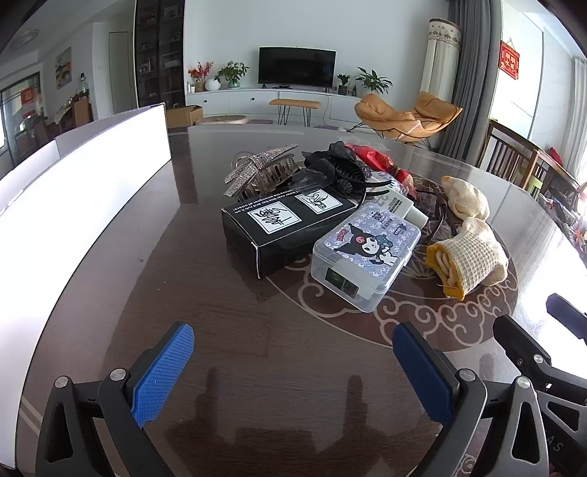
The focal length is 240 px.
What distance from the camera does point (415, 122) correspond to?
144.8 cm

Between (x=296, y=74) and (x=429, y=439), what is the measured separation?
10.086 feet

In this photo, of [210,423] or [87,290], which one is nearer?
[210,423]

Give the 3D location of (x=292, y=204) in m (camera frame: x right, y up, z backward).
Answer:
(-0.001, 0.028, -0.198)

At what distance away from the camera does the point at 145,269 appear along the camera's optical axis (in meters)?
0.177

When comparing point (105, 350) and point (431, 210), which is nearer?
point (105, 350)

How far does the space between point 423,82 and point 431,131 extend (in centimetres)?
104.9

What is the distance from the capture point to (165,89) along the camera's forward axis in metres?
2.404

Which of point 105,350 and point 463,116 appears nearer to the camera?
point 105,350

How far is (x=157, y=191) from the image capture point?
27.7 cm

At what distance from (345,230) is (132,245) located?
20.0cm

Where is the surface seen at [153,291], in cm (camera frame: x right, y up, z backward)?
(-11.0, -4.0, -16.1)

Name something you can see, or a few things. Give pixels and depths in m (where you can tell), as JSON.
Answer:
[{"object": "black box", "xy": [286, 227], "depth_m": 0.176}, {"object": "white container", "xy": [66, 204]}, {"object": "black bow clip", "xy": [336, 167], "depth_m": 0.233}, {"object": "cartoon label", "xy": [365, 254], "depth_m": 0.160}]

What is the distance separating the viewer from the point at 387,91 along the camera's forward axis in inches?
92.31

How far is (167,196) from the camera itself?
26.8 cm

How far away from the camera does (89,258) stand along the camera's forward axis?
17.8 cm

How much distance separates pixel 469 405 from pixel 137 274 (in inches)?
9.00

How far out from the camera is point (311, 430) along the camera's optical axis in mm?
99
